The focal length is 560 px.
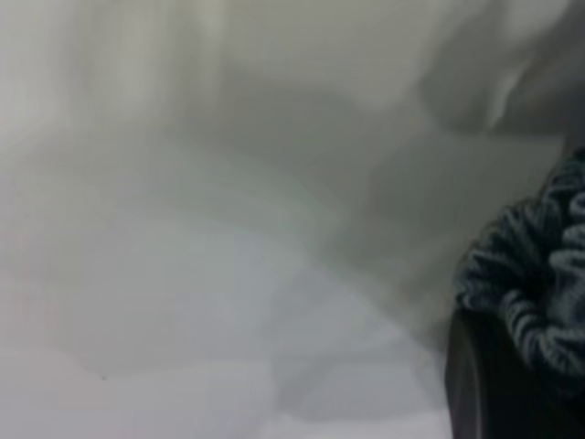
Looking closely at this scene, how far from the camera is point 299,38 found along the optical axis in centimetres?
10.2

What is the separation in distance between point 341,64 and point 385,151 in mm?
20

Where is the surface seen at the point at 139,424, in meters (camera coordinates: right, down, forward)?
(-0.038, 0.048, 0.136)

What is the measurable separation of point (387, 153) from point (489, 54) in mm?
27

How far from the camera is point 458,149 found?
0.117 m

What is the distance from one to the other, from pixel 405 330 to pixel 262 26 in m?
0.077

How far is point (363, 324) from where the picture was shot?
0.133m

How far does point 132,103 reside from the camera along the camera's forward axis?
0.104m

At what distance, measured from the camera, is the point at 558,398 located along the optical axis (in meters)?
0.093

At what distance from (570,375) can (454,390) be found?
3.2cm

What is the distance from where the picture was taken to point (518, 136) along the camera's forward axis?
4.63 inches

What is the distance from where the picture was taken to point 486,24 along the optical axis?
0.351ft

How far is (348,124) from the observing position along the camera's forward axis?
4.36 inches

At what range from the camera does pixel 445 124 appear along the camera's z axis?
0.375 feet

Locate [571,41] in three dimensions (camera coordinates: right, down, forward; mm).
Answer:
(53, -36, 110)

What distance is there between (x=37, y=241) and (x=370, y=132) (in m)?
0.070

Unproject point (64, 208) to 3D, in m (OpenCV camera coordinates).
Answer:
(-0.046, -0.004, 0.110)

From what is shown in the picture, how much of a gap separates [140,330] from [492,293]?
7.7 centimetres
